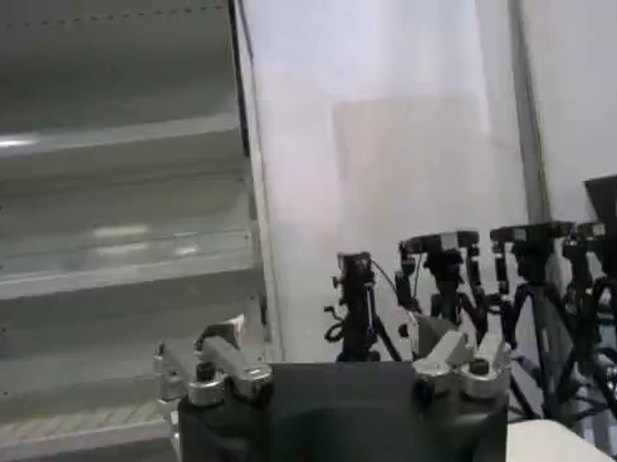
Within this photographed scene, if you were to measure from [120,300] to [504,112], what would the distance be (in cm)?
160.0

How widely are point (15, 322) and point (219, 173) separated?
79.3 cm

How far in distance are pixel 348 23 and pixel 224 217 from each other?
3.040 ft

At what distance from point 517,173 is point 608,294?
0.637m

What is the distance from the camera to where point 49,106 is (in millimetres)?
1416

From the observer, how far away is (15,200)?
4.484ft

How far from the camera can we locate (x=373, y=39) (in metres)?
1.649

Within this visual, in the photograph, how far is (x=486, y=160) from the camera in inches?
65.09

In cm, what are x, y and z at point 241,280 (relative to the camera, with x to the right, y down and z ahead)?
(-21.5, 16.1, 135.2)

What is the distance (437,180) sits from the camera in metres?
1.631

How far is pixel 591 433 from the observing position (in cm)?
159.6

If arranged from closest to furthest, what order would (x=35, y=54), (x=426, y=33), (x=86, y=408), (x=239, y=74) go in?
1. (x=239, y=74)
2. (x=86, y=408)
3. (x=35, y=54)
4. (x=426, y=33)

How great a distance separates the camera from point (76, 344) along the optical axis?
1322mm

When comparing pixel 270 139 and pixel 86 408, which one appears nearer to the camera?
pixel 86 408

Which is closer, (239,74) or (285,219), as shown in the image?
(239,74)

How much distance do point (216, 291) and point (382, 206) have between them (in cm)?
69.6

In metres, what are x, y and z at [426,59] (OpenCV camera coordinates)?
(0.472, -0.684, 1.657)

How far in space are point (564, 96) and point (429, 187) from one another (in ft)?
2.315

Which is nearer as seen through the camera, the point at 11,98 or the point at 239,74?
the point at 239,74

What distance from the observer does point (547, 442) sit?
0.549 metres

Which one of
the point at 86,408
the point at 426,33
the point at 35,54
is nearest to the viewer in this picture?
the point at 86,408

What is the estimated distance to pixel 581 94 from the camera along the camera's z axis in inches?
66.57

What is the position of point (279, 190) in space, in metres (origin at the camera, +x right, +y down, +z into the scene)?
(-0.106, -0.150, 1.548)
